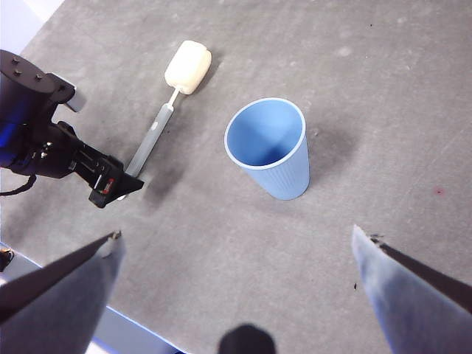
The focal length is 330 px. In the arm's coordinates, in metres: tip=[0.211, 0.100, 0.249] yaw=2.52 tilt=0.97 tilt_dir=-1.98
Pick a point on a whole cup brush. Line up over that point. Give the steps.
Whole cup brush: pixel (167, 110)
Spot straight below the gripper: (309, 330)
Error right in the image ≈ -0.187 m
Error up in the image ≈ 0.318 m
Image right, in the arm's axes = (cos(yaw), sin(yaw)) = (cos(2.52), sin(2.52)) = (-0.813, 0.582)
Image up, in the arm's axes = (-sin(yaw), cos(yaw)) = (-0.582, -0.813)
Move = error right × image right + error up × image up = -0.187 × (-0.813, 0.582) + 0.318 × (-0.582, -0.813) = (-0.033, -0.367) m
Target = tip + move = (0.211, 0.100) + (-0.033, -0.367) = (0.178, -0.267) m
Length of the move = √((-0.033)² + (-0.367)²) = 0.368 m
Already lined up (within 0.02 m)? 0.368 ≥ 0.02, so no
